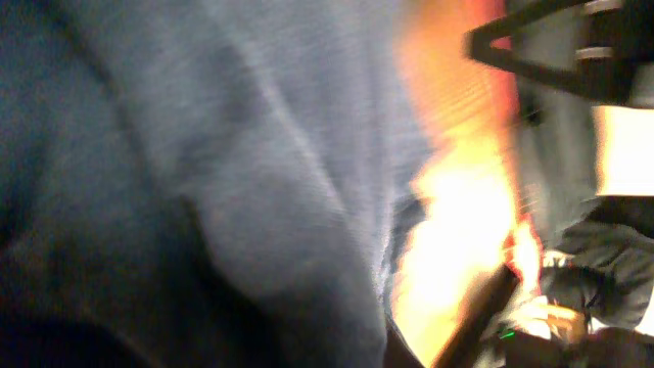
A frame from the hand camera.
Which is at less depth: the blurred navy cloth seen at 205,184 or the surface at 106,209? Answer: the surface at 106,209
